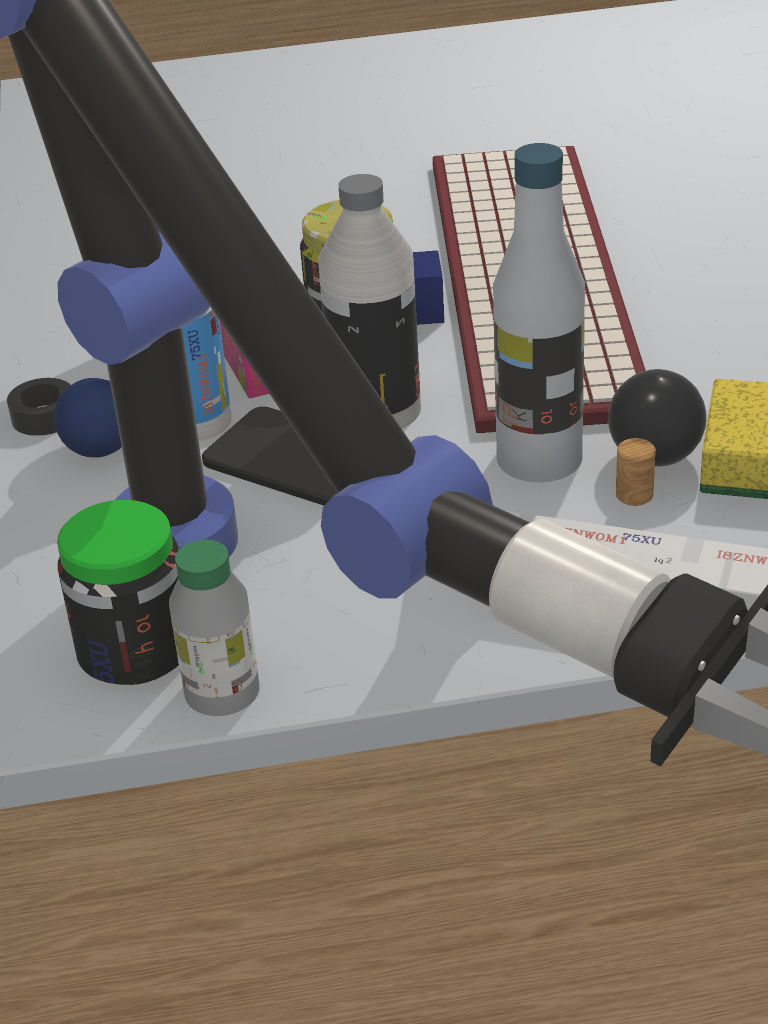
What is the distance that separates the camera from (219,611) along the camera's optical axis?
980 millimetres

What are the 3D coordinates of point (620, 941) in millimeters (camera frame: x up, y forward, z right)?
(-432, 1741, 238)

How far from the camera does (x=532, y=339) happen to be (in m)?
1.123

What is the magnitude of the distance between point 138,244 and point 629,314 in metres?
0.490

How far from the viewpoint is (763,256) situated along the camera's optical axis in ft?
4.674

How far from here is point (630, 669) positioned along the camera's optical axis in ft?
2.721

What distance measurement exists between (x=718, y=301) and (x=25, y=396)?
54.4 centimetres

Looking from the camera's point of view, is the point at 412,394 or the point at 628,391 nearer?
the point at 628,391

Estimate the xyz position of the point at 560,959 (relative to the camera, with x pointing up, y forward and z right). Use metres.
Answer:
(-0.446, 1.727, 0.176)

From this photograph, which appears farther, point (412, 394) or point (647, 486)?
point (412, 394)

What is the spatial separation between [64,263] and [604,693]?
26.88 inches

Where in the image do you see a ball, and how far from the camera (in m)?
(88,418), 1.207 m

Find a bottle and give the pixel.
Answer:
(213,631)

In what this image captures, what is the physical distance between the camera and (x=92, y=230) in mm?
998

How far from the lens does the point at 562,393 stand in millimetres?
1151

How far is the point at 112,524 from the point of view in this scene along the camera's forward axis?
1021 mm

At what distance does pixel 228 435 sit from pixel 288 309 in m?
0.341

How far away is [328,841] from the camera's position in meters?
1.870

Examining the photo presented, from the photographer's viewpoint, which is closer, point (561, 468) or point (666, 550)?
point (666, 550)
